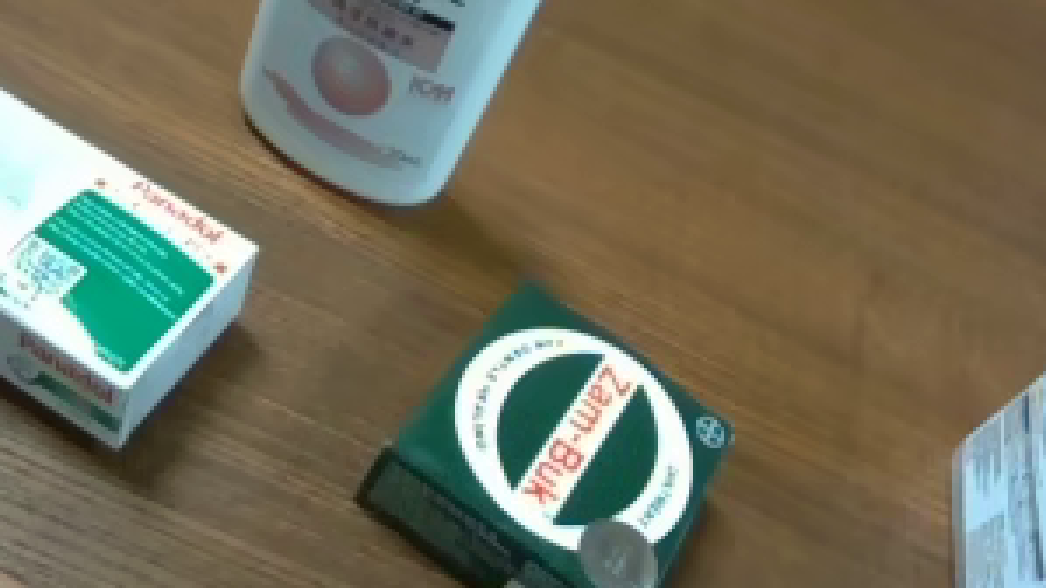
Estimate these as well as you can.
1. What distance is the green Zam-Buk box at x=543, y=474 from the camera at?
I'd estimate 0.240 meters.
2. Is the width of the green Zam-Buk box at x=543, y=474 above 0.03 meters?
yes
